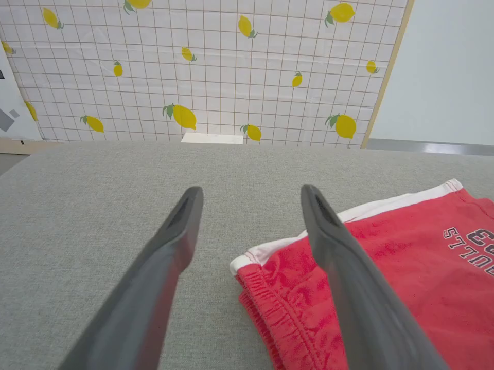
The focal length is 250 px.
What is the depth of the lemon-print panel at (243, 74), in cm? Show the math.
True size ≈ 125.0 cm
Edges: (14, 74), (389, 74)
Size in the image = 389 − 14 = 375 px
Distance = focal length × true size ÷ size in the image = 250 × 125.0 ÷ 375 = 83.3 cm
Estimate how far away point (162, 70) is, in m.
0.820
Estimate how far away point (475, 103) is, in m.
1.016
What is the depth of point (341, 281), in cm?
7.2
